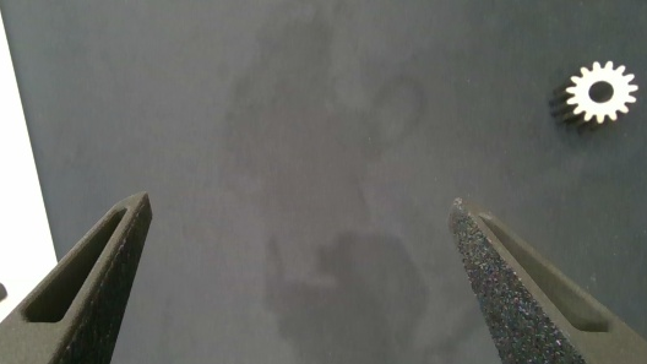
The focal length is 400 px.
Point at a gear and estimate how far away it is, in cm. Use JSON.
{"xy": [605, 79], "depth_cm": 26.8}
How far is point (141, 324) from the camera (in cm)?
37.0
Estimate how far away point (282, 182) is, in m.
0.342
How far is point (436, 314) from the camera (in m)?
0.315
